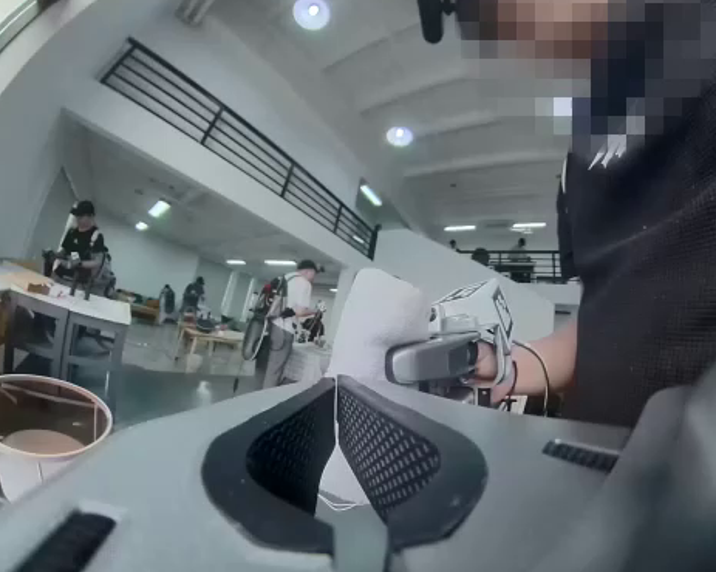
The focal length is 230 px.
Between the spot at pixel (255, 64) and the spot at pixel (229, 197), what's the distance? Give it in feet. Roughly is fine.
Around 9 feet.
Compute the depth of the spot at pixel (160, 396) in camera coordinates. Give it in feet. Roughly is fine.
Around 6 feet.
How far off is the spot at pixel (430, 262) from whoever took this picture? Give it in feet. Roughly is fine.
Around 19 feet.
Compare the spot at pixel (211, 133) with the spot at pixel (282, 105): which one is closer to the camera?
The spot at pixel (211, 133).
What's the camera depth reading for the spot at pixel (255, 64)? Give it in feet. Roughly is fine.
Around 9 feet.
The spot at pixel (229, 64) — depth? Give it in feet. Roughly is fine.
Around 8 feet.
From the viewpoint of this shot, is the spot at pixel (229, 197) under 20 feet away? Write 1 for yes and 0 for no.
1
